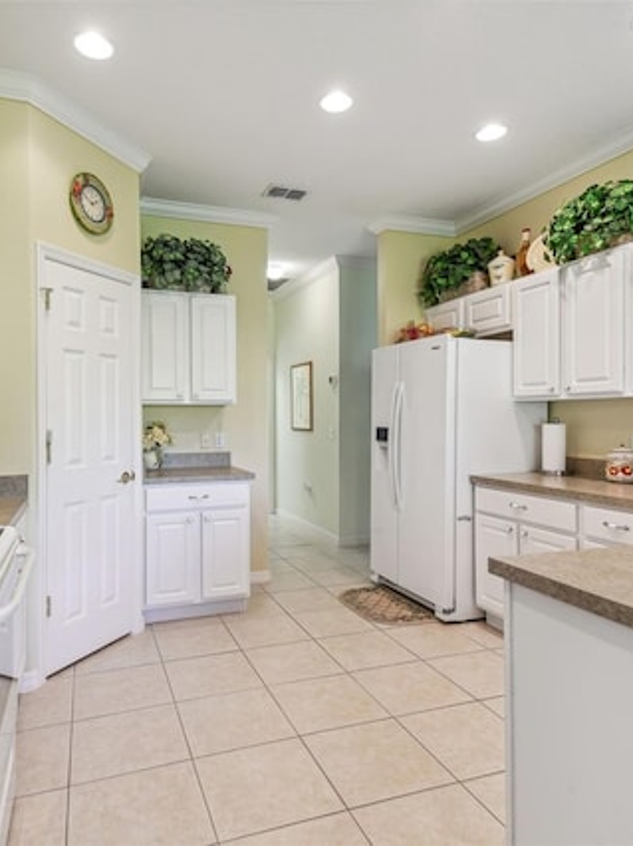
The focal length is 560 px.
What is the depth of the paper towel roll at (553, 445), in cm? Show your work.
Endpoints: (553, 421), (553, 475)
Physical size ~ 32.7 cm
Size in pixels = 475 - 421 = 54 px
Depth = focal length * physical size / size in pixels = 560 * 32.7 / 54 = 339.1 cm
